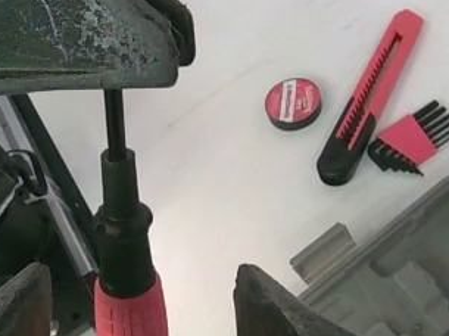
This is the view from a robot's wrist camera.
| the round red disc at (293, 102) span across | 4 cm. |
| the long screwdriver at (130, 294) / the round red disc at (293, 102) distance | 32 cm. |
| more remote of the long screwdriver at (130, 294) and the round red disc at (293, 102) | The round red disc. |
